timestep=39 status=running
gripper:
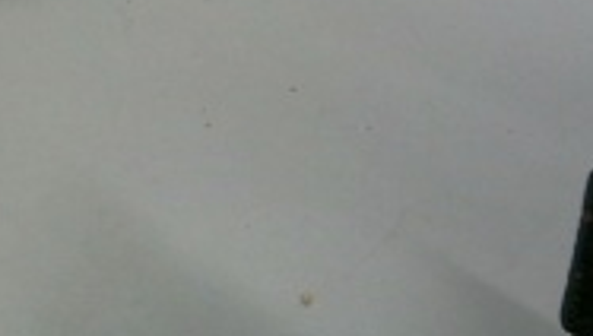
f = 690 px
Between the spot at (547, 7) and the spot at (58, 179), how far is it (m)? My estimate is 0.110 m.
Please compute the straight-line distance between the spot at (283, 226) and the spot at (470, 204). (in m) About 0.034 m.
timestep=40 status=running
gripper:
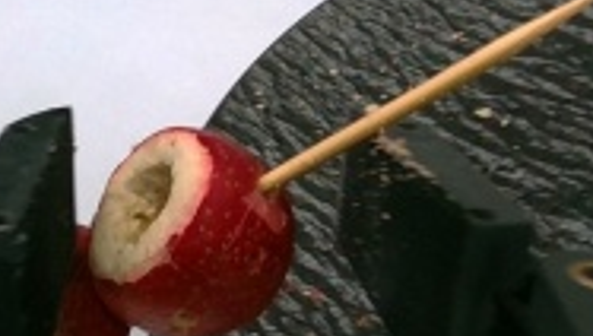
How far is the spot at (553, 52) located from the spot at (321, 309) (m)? 0.093 m or so.
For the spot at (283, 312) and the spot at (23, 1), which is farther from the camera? The spot at (23, 1) sits farther back.
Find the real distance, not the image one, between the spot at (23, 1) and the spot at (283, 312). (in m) approx 0.306 m
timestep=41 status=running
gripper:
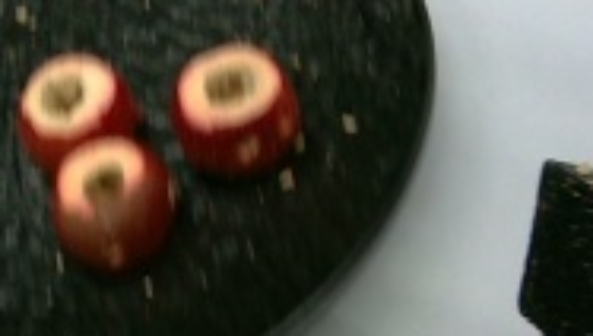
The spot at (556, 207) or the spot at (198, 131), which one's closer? The spot at (556, 207) is nearer.
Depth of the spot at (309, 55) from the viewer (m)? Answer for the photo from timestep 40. 0.224 m or so.
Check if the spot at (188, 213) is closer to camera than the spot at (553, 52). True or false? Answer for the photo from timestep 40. true
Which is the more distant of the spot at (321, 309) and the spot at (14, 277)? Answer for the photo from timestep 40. I'd go with the spot at (321, 309).
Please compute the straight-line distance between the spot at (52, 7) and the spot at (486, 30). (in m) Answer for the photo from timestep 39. Looks like 0.101 m.
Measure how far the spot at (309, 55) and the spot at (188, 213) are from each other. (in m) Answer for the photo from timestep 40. Just about 0.141 m.
